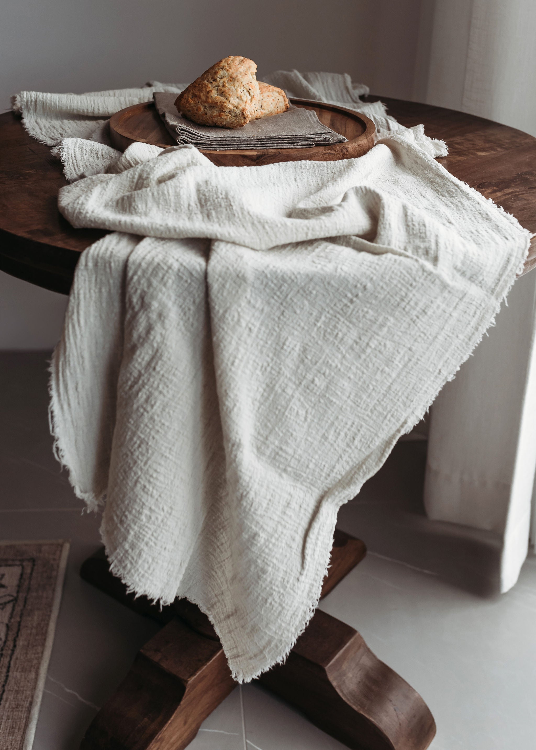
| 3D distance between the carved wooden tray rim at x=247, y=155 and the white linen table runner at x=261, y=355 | 32 cm |
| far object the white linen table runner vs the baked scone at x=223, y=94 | the baked scone |
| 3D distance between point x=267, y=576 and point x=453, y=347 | 34 cm |
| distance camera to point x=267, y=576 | 119 cm |
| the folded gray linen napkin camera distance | 136 cm |
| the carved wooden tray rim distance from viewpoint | 132 cm |
